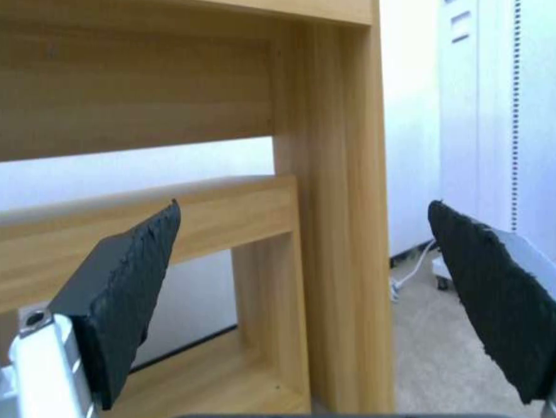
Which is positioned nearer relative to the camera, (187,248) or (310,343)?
(187,248)

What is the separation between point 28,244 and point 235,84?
0.52 meters

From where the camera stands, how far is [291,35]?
2.421ft

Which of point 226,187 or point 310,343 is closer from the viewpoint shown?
point 226,187

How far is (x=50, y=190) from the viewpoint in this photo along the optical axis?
86.6 cm

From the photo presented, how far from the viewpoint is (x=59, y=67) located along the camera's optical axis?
2.017 feet

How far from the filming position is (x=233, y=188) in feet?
1.97

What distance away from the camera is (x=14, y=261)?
0.44 metres

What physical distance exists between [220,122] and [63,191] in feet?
1.61

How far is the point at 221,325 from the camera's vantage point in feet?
3.82

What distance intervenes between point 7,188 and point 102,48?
448 millimetres

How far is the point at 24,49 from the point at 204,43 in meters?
0.35

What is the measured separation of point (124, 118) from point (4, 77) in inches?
8.00

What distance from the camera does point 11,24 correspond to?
0.57 m

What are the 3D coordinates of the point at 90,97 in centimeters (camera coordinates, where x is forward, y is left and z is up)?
(64.6, 39.3, 17.5)

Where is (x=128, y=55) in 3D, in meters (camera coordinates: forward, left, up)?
(0.671, 0.325, 0.250)

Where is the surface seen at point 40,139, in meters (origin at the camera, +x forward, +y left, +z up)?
(0.613, 0.473, 0.103)

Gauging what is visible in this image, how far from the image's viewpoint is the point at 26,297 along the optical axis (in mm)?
446

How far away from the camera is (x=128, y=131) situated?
69.0 cm

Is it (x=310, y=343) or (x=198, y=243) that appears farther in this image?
(x=310, y=343)

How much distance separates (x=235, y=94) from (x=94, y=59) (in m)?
0.32
